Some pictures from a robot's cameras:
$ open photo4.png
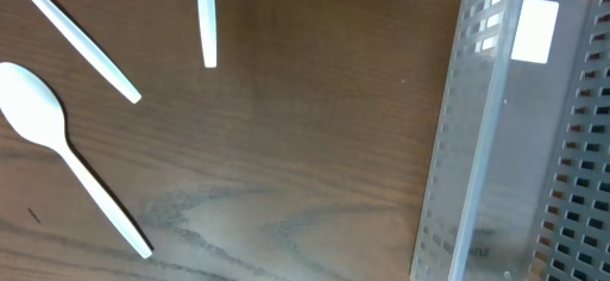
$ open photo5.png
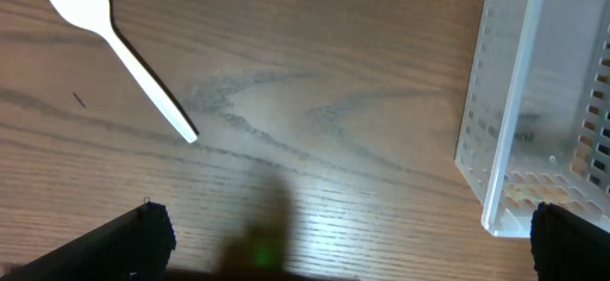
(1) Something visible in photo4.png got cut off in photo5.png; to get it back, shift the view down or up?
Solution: up
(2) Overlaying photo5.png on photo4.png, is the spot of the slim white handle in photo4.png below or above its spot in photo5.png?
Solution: below
